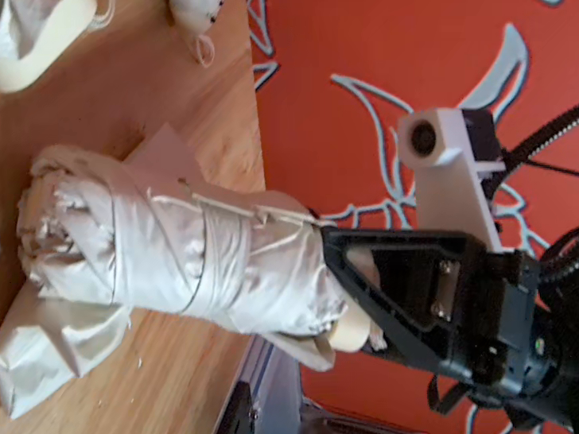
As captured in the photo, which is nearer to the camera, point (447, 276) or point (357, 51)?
point (447, 276)

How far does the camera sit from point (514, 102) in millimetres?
598

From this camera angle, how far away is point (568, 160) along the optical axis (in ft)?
2.023

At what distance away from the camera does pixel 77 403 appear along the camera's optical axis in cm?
28.3

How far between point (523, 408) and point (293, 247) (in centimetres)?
18.4

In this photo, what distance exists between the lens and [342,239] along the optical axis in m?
0.299

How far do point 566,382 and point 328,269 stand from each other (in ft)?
0.562

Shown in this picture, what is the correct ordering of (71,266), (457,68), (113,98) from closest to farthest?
(71,266)
(113,98)
(457,68)

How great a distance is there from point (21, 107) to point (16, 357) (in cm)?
10.2

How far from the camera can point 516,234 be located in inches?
26.34

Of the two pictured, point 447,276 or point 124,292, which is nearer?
point 124,292

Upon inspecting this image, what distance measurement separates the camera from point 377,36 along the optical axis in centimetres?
59.0

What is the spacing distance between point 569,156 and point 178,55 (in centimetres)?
41.8

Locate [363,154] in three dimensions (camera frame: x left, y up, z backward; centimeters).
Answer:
(-7.8, 7.1, -66.0)

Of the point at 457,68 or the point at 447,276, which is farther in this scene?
the point at 457,68

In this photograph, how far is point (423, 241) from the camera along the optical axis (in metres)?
0.335

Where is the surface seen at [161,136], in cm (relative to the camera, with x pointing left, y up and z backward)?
(8.6, 5.1, -35.0)

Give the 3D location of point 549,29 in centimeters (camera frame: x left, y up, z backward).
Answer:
(-22.8, 16.6, -55.9)

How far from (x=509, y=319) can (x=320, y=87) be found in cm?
36.1

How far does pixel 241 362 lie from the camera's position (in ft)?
1.864

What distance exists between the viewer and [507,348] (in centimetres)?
33.2

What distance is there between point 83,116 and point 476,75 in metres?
0.442

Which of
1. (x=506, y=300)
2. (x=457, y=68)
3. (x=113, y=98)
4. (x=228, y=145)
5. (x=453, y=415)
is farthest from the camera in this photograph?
(x=453, y=415)
